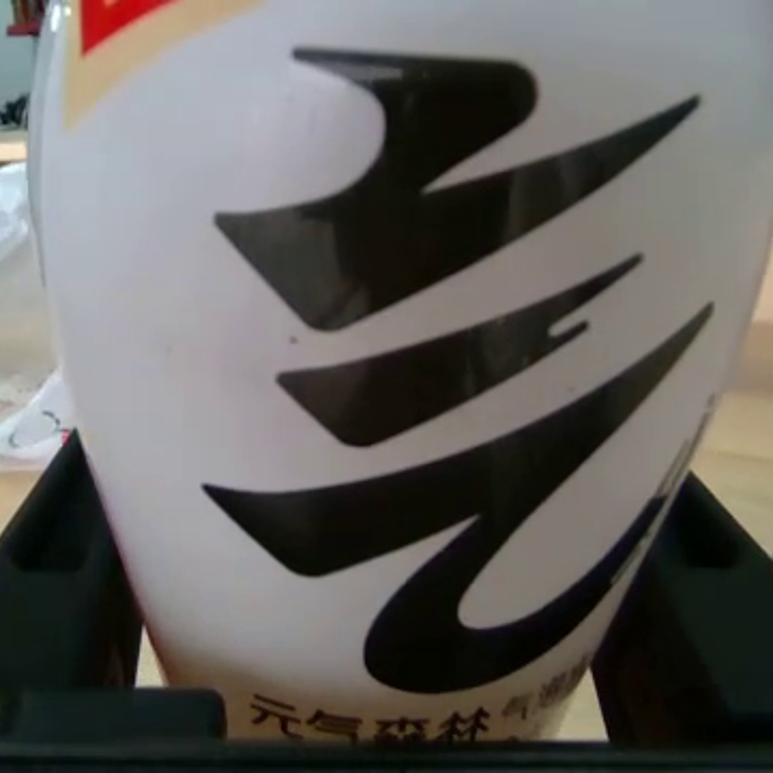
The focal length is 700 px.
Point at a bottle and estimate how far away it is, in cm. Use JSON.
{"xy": [400, 314], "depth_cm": 5.6}
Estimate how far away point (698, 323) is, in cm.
6.1
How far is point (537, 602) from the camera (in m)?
0.072
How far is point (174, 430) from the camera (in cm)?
6.5
